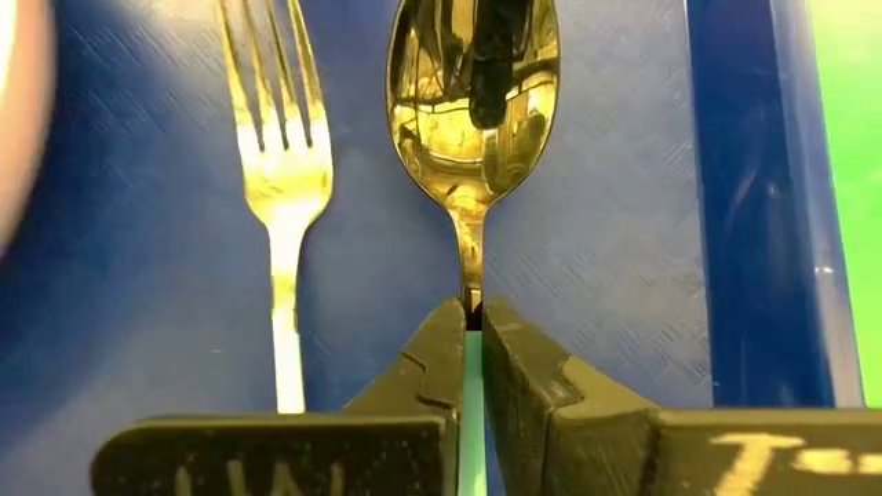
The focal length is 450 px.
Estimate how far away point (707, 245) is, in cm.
12.7
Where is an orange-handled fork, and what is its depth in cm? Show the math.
Pixel: (283, 166)
Endpoints: (251, 207), (330, 195)
Span in the image = √((330 − 251)² + (207 − 195)²) = 80 px
Real span ≈ 2.4 cm
Depth = focal length × real span ÷ span in the image = 450 × 2.4 ÷ 80 = 13.5 cm
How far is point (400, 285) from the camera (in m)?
0.13
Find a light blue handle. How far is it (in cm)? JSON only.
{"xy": [473, 414], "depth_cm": 9.8}
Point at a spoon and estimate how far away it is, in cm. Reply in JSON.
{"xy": [473, 97], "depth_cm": 10.5}
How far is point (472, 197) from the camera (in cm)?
10.9
